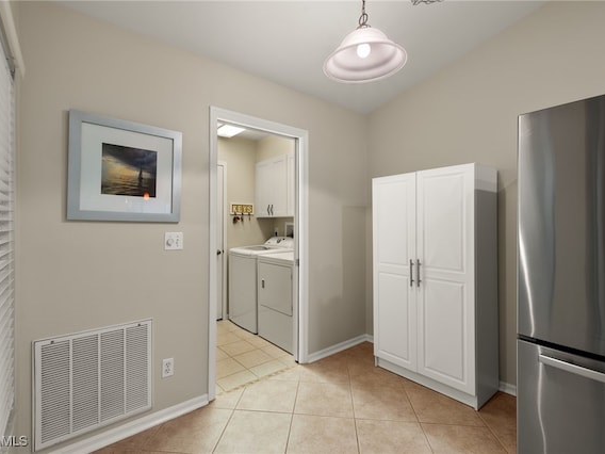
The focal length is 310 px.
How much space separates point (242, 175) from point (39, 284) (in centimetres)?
303

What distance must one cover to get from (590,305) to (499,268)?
130 cm

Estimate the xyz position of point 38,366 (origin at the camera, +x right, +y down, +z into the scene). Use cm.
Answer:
(-138, 73, 157)

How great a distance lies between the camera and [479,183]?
88.5 inches

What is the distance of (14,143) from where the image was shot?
1.46 metres

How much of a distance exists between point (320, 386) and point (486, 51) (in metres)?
3.05

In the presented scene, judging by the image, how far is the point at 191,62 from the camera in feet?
7.03

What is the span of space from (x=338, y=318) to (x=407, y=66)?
8.04 feet

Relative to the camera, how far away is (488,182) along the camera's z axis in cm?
236

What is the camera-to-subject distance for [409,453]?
1771 millimetres

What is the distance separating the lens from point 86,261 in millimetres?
1725

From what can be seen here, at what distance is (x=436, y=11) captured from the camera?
2.15 metres

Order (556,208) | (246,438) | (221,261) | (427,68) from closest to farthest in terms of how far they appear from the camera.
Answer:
1. (556,208)
2. (246,438)
3. (427,68)
4. (221,261)

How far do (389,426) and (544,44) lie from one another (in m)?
2.89

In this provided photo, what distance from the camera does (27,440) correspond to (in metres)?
1.54

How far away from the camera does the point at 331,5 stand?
6.52ft

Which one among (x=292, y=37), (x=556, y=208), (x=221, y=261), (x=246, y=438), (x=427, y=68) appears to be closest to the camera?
(x=556, y=208)

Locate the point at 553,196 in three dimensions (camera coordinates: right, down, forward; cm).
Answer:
(110, -13, 137)

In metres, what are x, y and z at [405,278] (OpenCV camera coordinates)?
(0.85, 0.43, 2.57)

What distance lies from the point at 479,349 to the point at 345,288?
1333 millimetres

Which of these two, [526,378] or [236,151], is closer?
[526,378]

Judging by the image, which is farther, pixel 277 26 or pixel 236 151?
pixel 236 151

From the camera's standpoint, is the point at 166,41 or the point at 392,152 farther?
the point at 392,152
